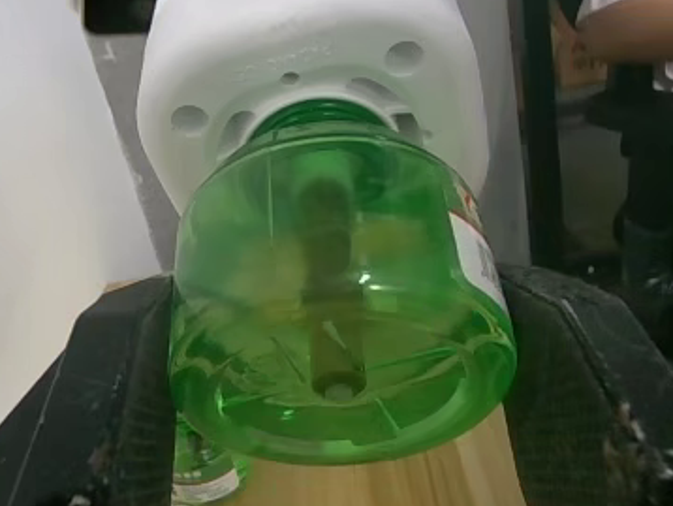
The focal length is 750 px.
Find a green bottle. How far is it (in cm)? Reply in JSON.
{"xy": [341, 324], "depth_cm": 8.1}
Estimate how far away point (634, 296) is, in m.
0.909
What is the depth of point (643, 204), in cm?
88.2
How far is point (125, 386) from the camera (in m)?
0.071
